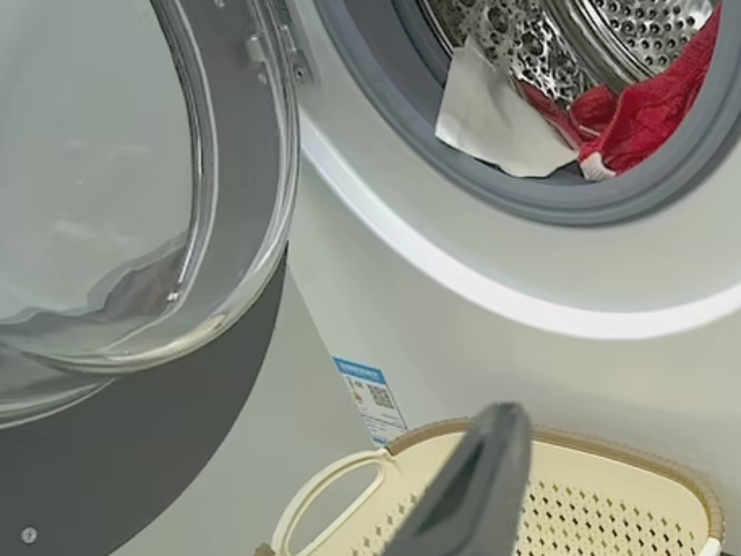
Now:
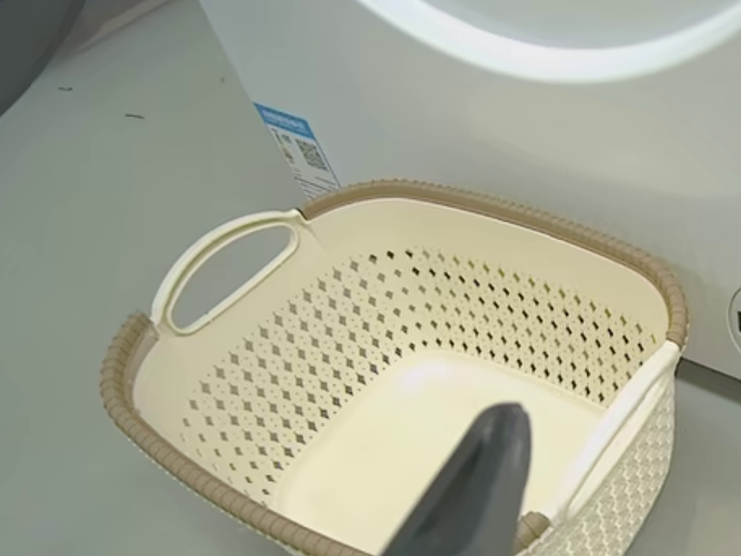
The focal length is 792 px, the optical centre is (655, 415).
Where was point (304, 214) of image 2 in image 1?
[390, 451]
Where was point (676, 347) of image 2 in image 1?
[718, 543]
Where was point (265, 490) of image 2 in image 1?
out of view
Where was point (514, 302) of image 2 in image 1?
[571, 512]
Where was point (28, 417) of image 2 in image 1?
out of view
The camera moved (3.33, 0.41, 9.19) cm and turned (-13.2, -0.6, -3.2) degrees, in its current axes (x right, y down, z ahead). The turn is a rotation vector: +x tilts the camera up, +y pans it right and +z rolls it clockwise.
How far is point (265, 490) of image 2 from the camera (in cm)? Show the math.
Same point in image 1: out of view, so can't triangulate
Depth ≈ 49.1 cm
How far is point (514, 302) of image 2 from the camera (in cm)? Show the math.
Same point in image 1: (571, 512)
Lens distortion: small
With the camera's turn undone = (571, 512) rotated by (13.2, 0.6, 3.2) degrees = (579, 324)
Shift in x = 579 - 514 = 65 px
Pixels from centre = 579 - 655 = -76 px
Depth = (focal length · move right - pixels from centre · move ahead) / shift = (792 · 3.33 - (-76) · 9.19) / 65 = (2637.36 - (-698.44)) / 65 = 3335.8 / 65 = 51.3 cm
